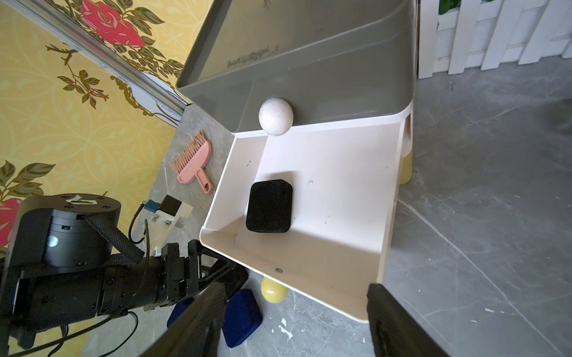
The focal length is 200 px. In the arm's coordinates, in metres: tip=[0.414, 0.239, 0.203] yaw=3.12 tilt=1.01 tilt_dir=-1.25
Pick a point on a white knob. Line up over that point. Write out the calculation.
White knob: pixel (275, 114)
Going straight down, the gripper lands at: (367, 290)
Offset right in the image ≈ -0.019 m
Offset up in the image ≈ 0.116 m
Image right, in the arm's axes = (cos(yaw), sin(yaw)) = (cos(3.12), sin(3.12)) = (-1.000, 0.022)
Image up, in the arm's axes = (-sin(yaw), cos(yaw)) = (-0.022, -1.000)
Move = offset right · image right + offset up · image up = -0.019 · (-1.000, 0.022) + 0.116 · (-0.022, -1.000) = (0.016, -0.116) m
Goal = tip + move = (0.414, 0.239) + (0.016, -0.116) = (0.430, 0.123) m
Length of the move = √(0.016² + (-0.116)²) = 0.117 m
Already lined up (within 0.02 m)? 0.117 ≥ 0.02, so no
